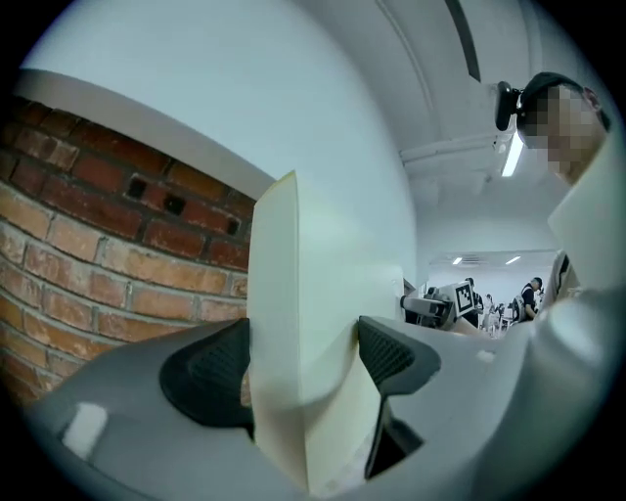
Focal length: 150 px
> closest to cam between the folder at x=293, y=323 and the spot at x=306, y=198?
the folder at x=293, y=323
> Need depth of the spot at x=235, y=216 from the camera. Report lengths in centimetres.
28.4cm or so.
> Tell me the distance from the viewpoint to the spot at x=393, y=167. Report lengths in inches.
Roughly 36.4in.
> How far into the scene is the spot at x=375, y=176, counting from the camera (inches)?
Around 21.0in.
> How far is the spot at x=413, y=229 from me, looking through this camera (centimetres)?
Its depth is about 174.4cm.
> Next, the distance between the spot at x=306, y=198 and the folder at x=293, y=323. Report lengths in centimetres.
Around 7.0cm.
